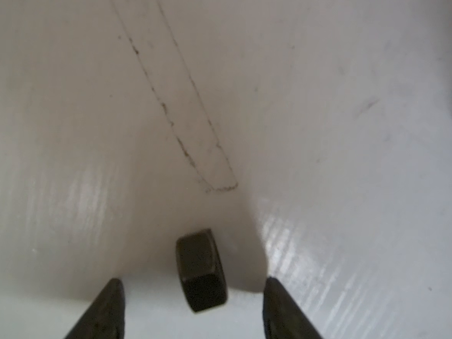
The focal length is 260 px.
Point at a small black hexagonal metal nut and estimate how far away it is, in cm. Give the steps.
Position in the image: (197, 256)
Edges: (179, 276), (221, 265)
Size in the image = √((221 - 179)² + (276 - 265)²) = 43 px
Real size ≈ 1.3 cm
Depth = focal length × real size / size in the image = 260 × 1.3 / 43 = 7.9 cm
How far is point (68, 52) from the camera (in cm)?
7.5
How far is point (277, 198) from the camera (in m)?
0.091
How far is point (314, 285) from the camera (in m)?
0.101
